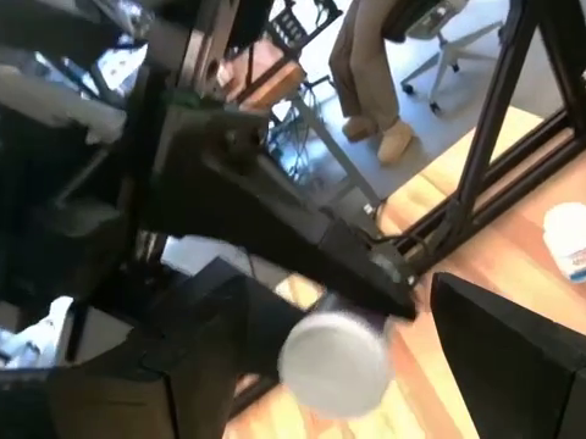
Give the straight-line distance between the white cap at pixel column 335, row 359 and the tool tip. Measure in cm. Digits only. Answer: 1.8
